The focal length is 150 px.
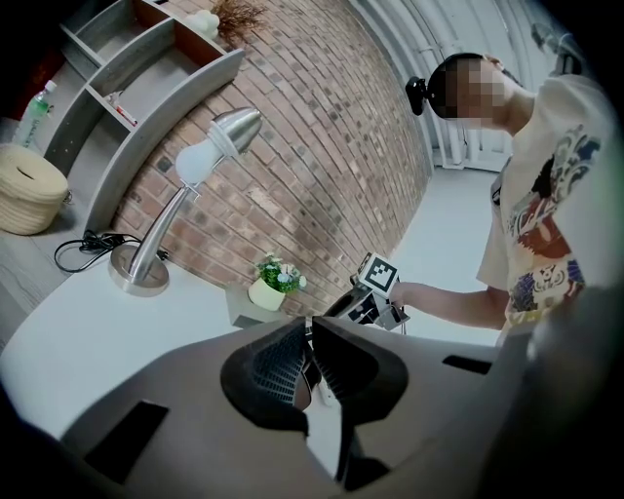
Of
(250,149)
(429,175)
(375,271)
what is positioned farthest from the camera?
(429,175)

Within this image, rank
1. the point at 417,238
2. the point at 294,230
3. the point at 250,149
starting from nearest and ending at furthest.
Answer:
the point at 250,149 < the point at 294,230 < the point at 417,238

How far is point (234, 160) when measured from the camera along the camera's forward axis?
387mm

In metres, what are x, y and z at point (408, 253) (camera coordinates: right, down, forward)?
(0.780, 0.049, 1.055)

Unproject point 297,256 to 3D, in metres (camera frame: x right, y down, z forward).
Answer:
(-0.055, 0.039, 0.629)

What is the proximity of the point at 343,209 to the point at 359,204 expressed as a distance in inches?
4.55

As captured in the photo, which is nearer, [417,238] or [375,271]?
[375,271]

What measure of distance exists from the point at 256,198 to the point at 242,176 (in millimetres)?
84

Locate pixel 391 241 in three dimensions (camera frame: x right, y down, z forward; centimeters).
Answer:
(62.1, -5.1, 105.0)

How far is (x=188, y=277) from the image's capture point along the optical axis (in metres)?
0.39

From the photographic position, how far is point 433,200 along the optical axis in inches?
43.89

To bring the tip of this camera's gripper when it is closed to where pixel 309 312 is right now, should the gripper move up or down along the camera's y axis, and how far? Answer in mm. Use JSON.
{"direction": "down", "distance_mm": 312}

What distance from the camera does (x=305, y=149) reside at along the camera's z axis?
49.5 centimetres

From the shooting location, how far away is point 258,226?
19.65 inches

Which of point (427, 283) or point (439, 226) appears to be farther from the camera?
point (439, 226)

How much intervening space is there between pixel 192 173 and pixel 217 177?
0.29 m

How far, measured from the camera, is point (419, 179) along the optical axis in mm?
1067

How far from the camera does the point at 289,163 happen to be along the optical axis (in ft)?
1.58

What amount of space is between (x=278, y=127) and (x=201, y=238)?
45.1 cm

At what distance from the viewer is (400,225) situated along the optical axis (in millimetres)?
1057

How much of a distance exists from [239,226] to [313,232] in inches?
11.95

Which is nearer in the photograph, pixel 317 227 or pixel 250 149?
pixel 250 149

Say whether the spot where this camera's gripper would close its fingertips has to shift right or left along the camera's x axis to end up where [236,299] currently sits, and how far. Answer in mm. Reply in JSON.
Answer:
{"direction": "left", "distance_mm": 239}

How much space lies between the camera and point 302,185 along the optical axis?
53.7cm

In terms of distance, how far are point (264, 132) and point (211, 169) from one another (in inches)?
14.29

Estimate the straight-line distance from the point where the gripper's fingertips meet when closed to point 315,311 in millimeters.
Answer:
772

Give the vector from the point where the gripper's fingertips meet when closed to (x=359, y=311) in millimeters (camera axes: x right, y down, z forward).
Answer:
(88, 72, 160)
